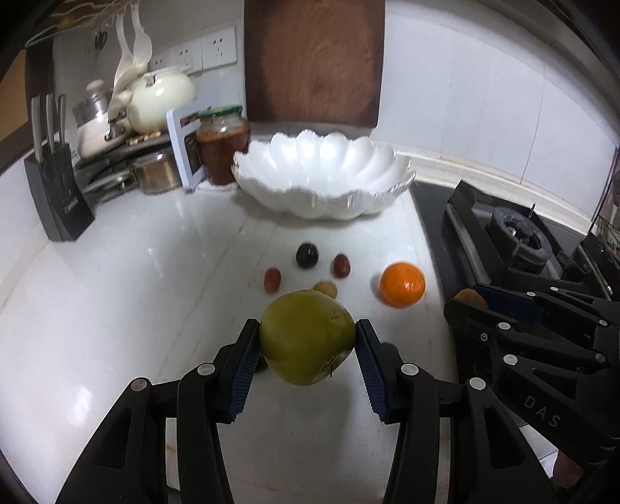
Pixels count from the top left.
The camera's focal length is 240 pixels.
1. If the only one of the yellow-green round fruit at (x=306, y=333) and the brown fruit at (x=272, y=280) left unmoved is the one nearest the lens, is the brown fruit at (x=272, y=280) left unmoved? Return JSON.
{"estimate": "no"}
2. Which side of centre, left or right, is the only one the green lid at (x=212, y=113) is absent from? Return JSON.
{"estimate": "right"}
3. Which side of the yellow-green round fruit at (x=306, y=333), right or left, should a spoon go if it must sit between the yellow-green round fruit at (x=306, y=333) and the green lid at (x=212, y=113) in the picture? Return JSON.
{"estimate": "left"}
4. Would the brown fruit at (x=272, y=280) need a longer hook than the yellow-green round fruit at (x=306, y=333) to pull it in to the camera? Return JSON.
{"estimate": "yes"}
